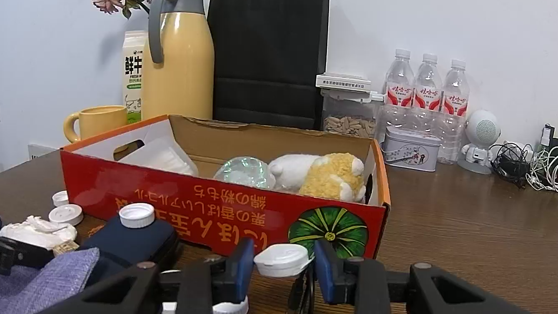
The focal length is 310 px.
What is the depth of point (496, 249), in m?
0.281
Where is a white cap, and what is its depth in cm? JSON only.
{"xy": [134, 216], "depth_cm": 22.2}
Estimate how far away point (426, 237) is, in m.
0.305
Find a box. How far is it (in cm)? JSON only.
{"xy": [212, 214], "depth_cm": 23.7}
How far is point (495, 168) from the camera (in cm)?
57.1
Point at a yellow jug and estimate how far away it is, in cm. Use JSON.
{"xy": [178, 58], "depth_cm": 46.9}
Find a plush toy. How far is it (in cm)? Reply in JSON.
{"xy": [335, 174], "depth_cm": 30.7}
